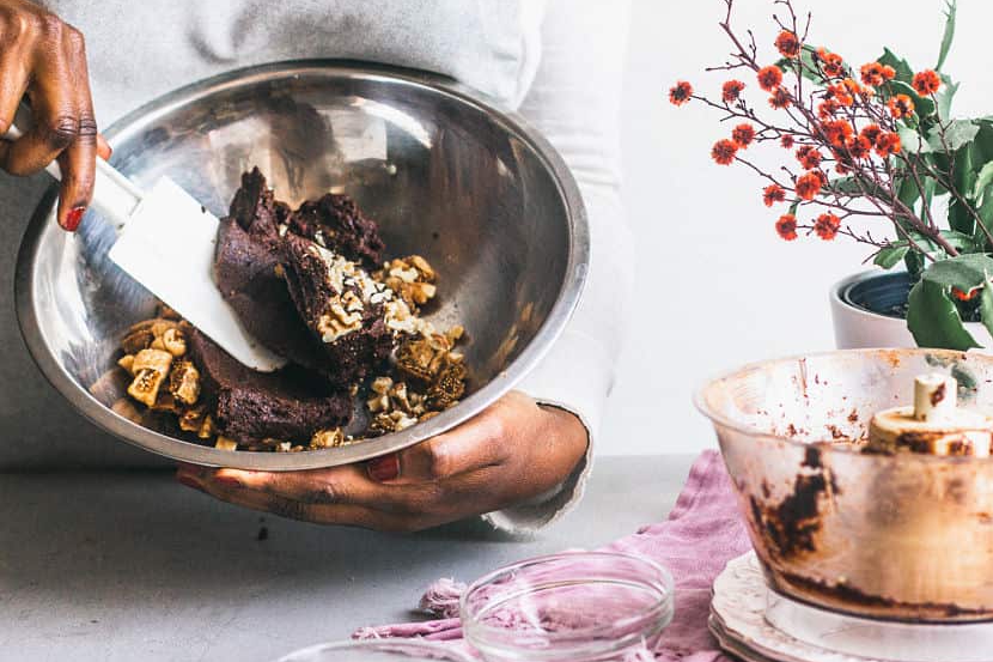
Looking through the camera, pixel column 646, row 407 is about 1371 millimetres away.
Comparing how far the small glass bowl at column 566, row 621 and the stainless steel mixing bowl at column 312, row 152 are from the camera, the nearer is the small glass bowl.
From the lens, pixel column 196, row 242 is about 961 millimetres away.
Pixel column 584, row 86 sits 1116 millimetres from the camera.
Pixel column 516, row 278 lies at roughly 1003 millimetres from the camera.
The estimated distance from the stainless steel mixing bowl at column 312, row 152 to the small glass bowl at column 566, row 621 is 347 millimetres.
